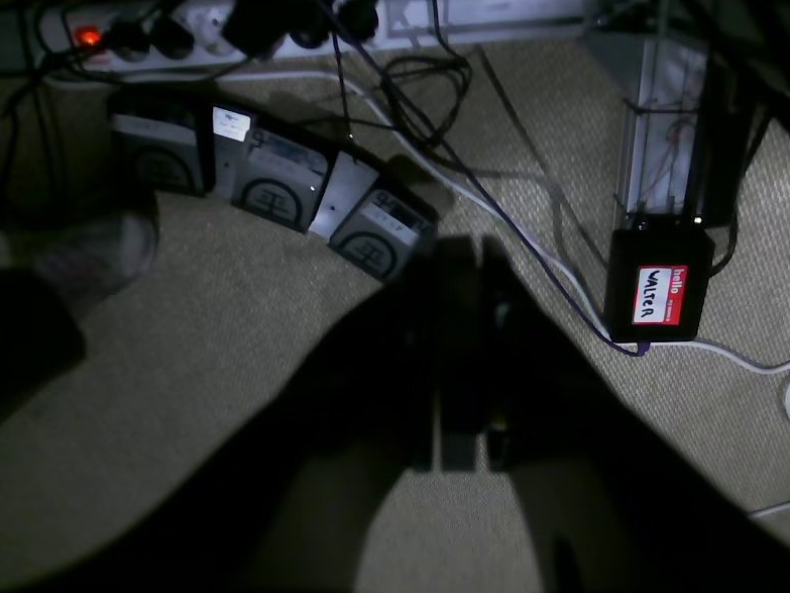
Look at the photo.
Hey, how wide's the red-and-white name sticker? (Unit: cm) ~5.2 centimetres
Distance between the power strip at (198, 32) and the red-and-white name sticker at (660, 296) please
(Unit: cm) ~52.1 centimetres
